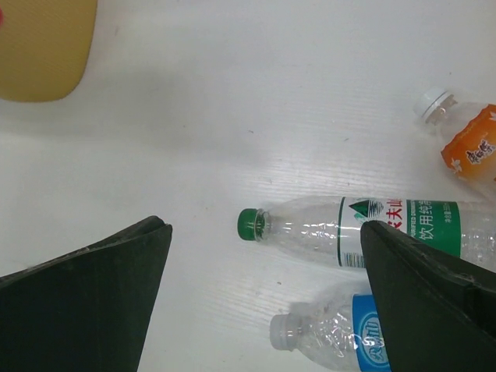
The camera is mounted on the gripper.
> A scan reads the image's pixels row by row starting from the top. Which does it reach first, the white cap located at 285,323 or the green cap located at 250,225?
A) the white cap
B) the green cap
B
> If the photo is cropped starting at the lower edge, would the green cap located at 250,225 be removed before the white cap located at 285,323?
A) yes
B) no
B
